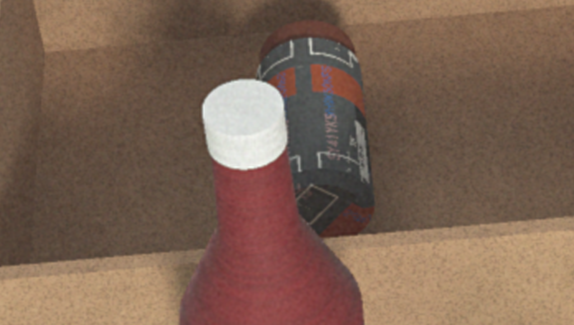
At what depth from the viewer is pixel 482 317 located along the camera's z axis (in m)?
0.932

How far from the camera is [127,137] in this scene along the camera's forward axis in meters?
1.127

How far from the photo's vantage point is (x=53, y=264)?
2.960 feet

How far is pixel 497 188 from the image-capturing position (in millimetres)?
1073

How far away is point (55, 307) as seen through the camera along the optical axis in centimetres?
91.4

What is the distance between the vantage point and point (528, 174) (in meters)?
1.079

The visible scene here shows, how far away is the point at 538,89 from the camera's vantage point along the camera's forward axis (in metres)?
1.126
